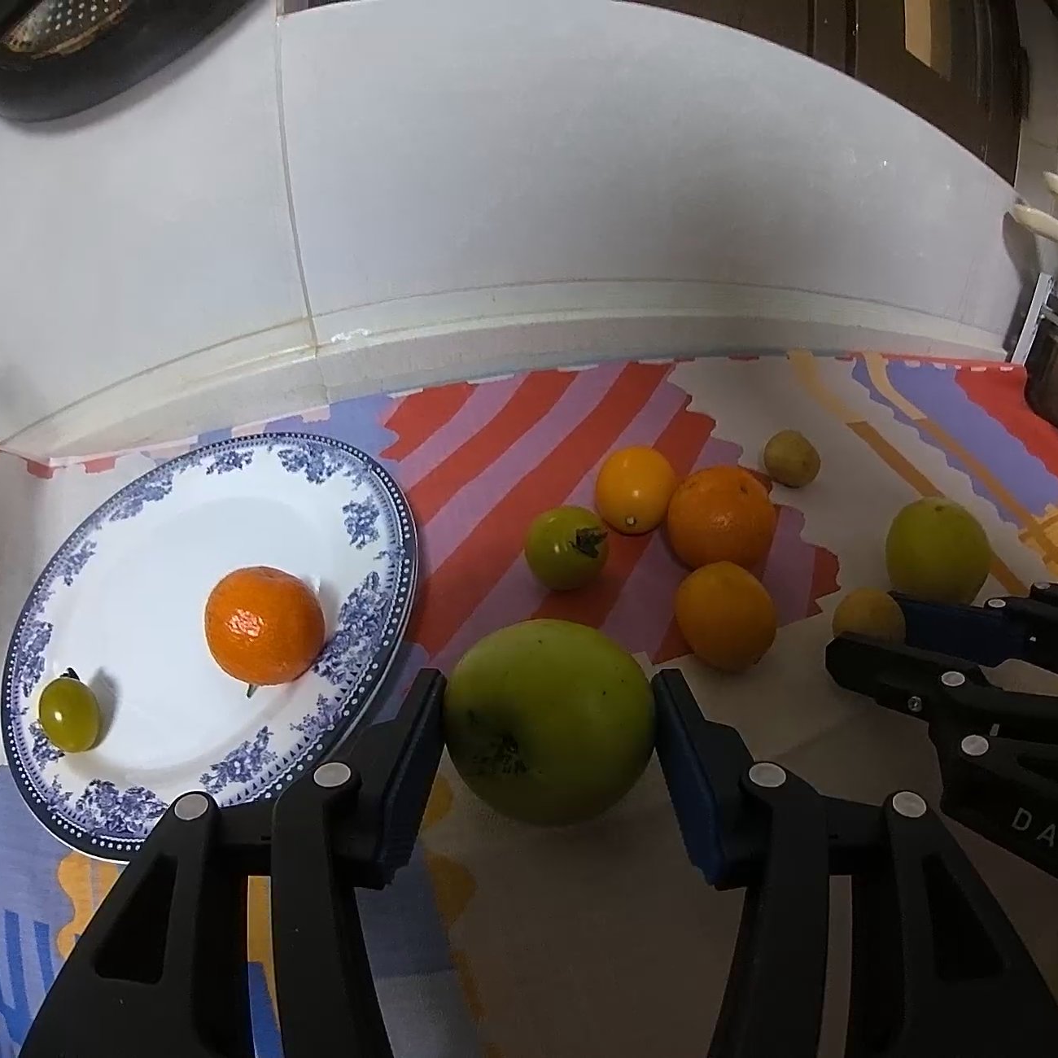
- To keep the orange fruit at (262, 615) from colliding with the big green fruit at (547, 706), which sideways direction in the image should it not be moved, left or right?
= right
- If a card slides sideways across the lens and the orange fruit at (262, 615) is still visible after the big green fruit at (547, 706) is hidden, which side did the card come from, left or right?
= right
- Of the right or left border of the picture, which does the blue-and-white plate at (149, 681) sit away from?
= right
